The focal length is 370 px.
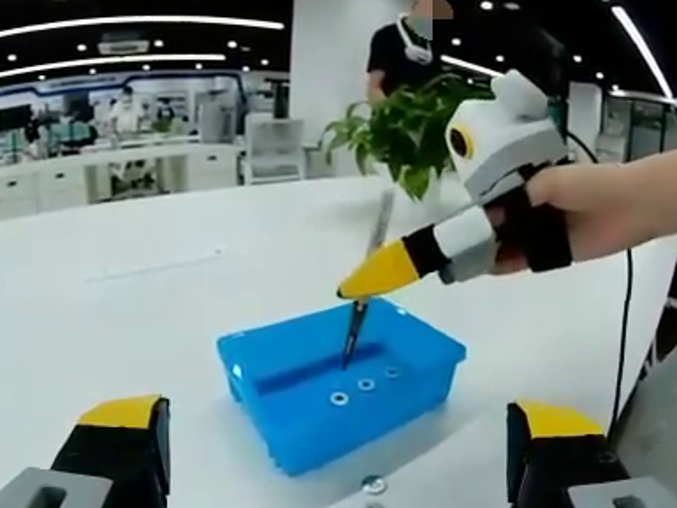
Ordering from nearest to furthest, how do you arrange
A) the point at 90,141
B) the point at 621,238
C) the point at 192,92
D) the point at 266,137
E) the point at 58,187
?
the point at 621,238
the point at 58,187
the point at 266,137
the point at 90,141
the point at 192,92

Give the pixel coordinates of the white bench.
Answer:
(25, 348)

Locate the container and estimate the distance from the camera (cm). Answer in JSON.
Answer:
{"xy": [271, 431], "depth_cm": 20.2}

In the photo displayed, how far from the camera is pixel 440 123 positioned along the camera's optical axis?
699 millimetres

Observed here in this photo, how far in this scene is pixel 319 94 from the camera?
3.175 meters

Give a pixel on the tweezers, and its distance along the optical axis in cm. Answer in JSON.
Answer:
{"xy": [361, 303], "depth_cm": 23.0}

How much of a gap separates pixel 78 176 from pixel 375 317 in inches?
97.77

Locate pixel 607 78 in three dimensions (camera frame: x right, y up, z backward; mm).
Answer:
(3877, 2432, -3835)

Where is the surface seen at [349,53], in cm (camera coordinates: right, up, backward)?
(8.8, 170.3, -283.4)

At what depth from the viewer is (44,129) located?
366.4 centimetres

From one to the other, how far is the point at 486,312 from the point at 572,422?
0.380m

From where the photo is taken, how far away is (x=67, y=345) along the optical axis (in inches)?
12.66

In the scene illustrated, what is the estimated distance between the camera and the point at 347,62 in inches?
112.20

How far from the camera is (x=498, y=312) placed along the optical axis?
44.1cm

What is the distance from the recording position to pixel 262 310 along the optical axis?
43.9cm

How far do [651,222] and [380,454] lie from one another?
245mm

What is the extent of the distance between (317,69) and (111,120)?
3059 millimetres

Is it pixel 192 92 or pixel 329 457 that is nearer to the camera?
pixel 329 457

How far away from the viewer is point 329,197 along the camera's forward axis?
1.053 m

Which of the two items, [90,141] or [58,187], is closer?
[58,187]
